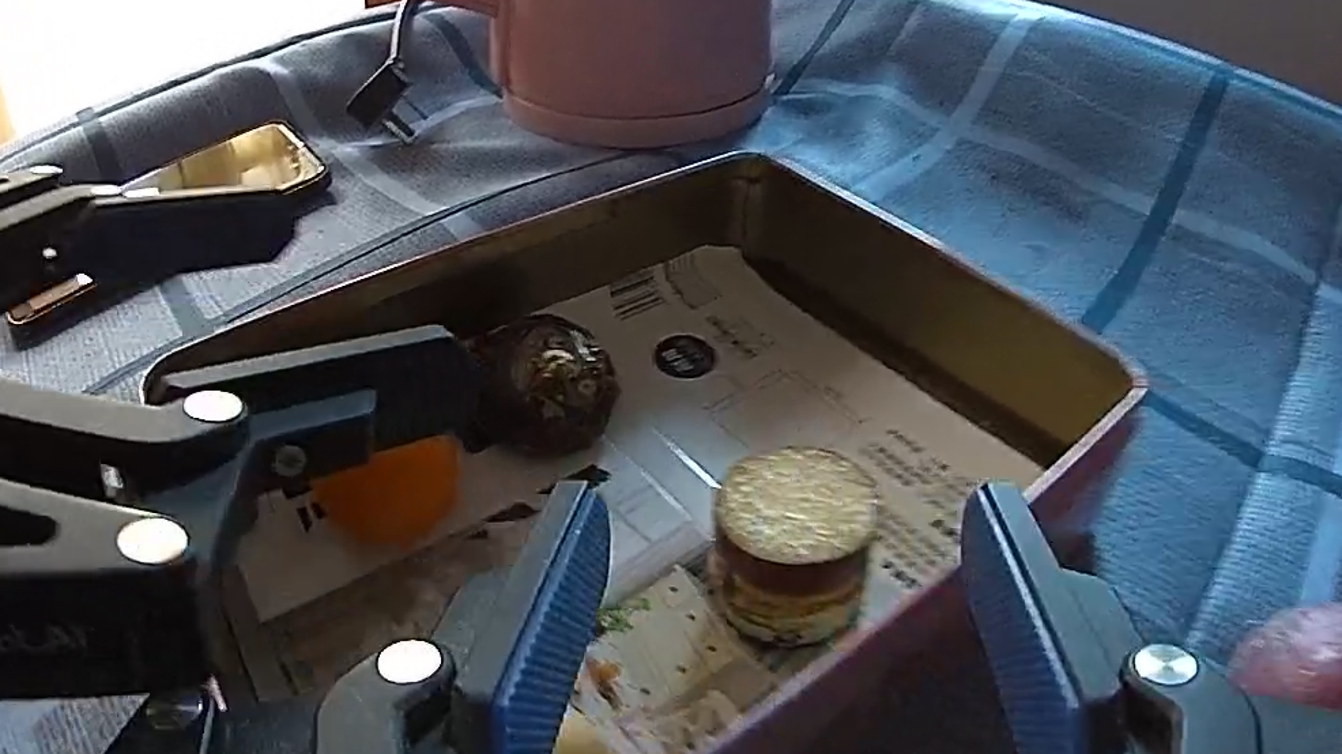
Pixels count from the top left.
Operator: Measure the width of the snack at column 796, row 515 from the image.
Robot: 3.1 cm, roughly.
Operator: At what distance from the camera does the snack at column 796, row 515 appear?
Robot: The snack at column 796, row 515 sits about 16.3 cm away.
